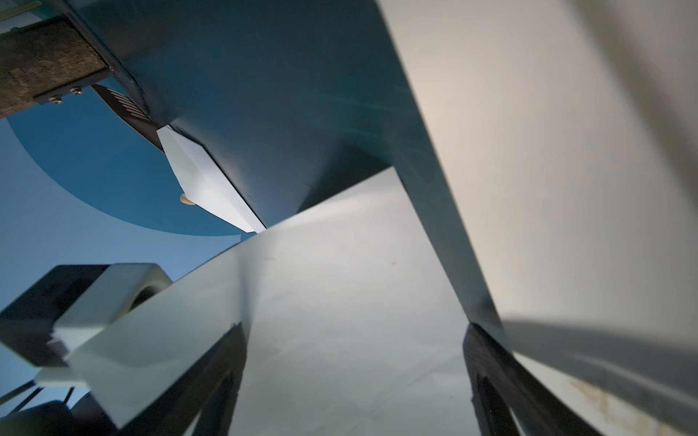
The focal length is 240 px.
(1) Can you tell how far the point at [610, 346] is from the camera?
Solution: 6.1 centimetres
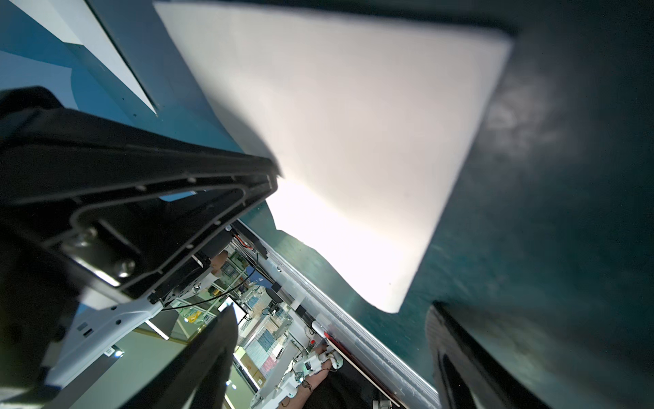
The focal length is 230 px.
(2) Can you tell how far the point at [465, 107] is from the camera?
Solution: 3.8 centimetres
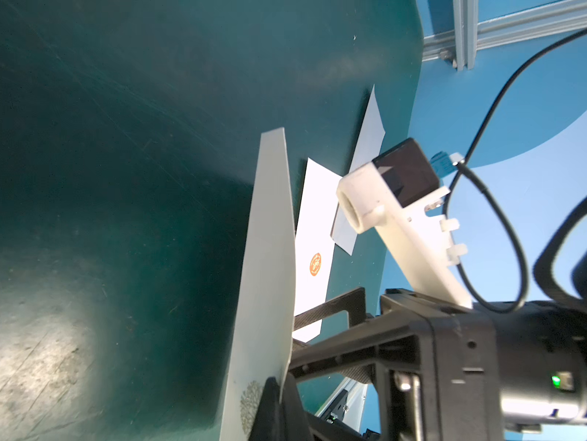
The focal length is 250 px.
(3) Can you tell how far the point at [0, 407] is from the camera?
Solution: 9.9 centimetres
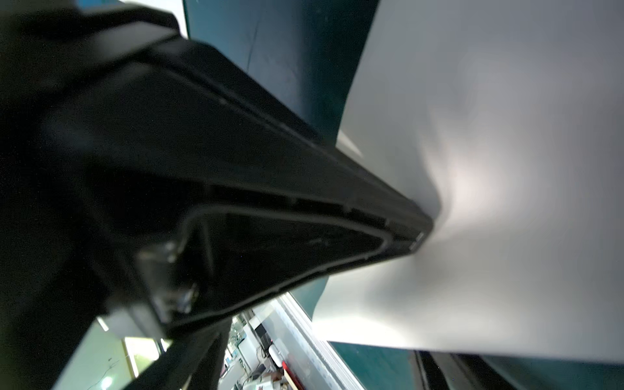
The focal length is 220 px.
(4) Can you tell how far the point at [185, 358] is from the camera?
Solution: 6.8 centimetres
